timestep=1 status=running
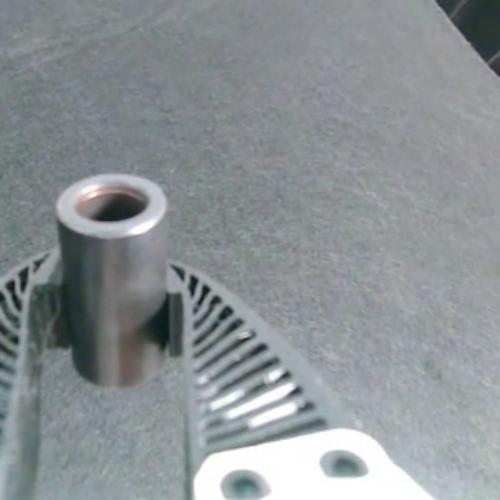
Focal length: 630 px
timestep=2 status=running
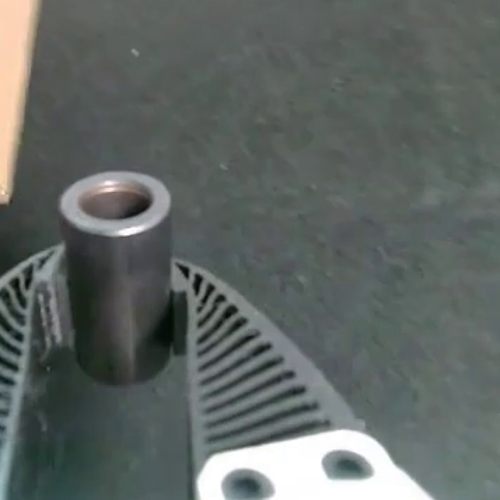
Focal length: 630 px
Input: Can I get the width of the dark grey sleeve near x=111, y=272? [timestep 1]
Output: 20 mm wide.
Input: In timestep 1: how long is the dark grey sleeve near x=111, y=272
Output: Approximately 44 mm.
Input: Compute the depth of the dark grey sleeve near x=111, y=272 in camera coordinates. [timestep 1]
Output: The depth is 116 mm.
